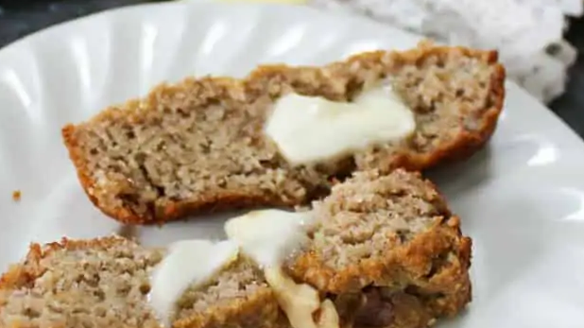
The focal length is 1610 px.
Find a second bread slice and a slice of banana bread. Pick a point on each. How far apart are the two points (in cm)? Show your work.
Second bread slice: pixel (240, 154), depth ≈ 36.1 cm
Slice of banana bread: pixel (222, 321), depth ≈ 31.8 cm
Gap across the image ≈ 3.0 cm
Depth gap = 36.1 - 31.8 = 4.3 cm
Straight-line distance = √(gap across the image² + depth gap²) = √(3.0² + 4.3²) = 5.2 cm
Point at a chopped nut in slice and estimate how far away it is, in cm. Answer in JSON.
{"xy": [304, 311], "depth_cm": 32.3}
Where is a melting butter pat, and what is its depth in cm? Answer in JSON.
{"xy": [337, 124], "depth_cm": 36.1}
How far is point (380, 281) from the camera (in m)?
0.327
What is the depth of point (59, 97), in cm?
37.4
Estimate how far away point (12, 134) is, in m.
0.364
